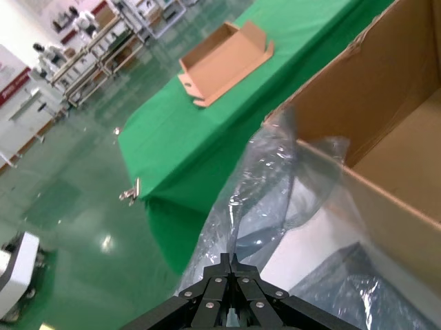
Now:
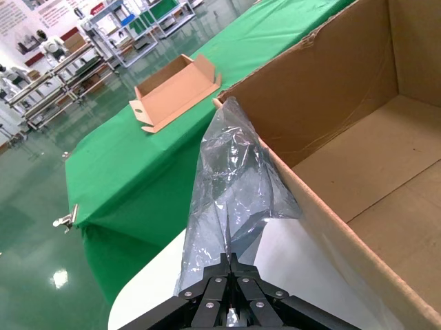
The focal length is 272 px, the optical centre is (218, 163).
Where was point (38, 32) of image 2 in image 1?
[70, 9]
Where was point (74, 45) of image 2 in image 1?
[104, 19]
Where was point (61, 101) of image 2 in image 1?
[96, 77]
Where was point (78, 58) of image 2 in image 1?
[110, 33]
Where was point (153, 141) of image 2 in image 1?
[206, 115]
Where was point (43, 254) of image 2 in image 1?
[96, 223]
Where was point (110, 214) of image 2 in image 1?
[171, 188]
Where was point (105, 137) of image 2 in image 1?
[154, 112]
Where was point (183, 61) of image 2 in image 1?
[227, 29]
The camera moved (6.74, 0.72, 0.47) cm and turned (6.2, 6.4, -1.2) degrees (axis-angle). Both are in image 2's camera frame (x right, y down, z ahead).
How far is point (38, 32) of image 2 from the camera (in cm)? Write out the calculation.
In image 1: (70, 9)
Lens distortion: small
With the camera's turn undone = (70, 9) rotated by (-6.2, -6.4, 1.2) degrees = (41, 34)
Disparity in x = 41 - 38 = 3 px, too small to triangulate
Estimated depth ≈ 657.5 cm
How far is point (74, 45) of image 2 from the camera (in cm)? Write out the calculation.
In image 1: (104, 19)
Lens distortion: small
With the camera's turn undone = (104, 19) rotated by (-6.2, -6.4, 1.2) degrees = (76, 46)
Disparity in x = 76 - 74 = 2 px, too small to triangulate
Estimated depth ≈ 607.9 cm
